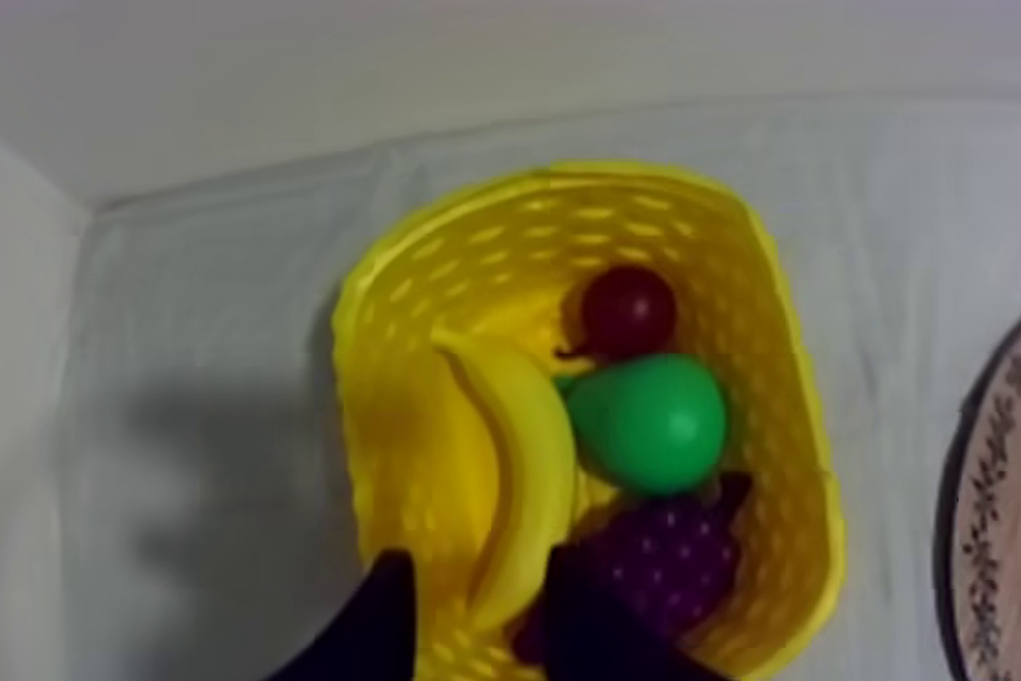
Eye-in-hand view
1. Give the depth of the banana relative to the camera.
14.1 inches
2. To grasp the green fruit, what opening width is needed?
2.8 inches
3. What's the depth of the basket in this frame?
13.8 inches
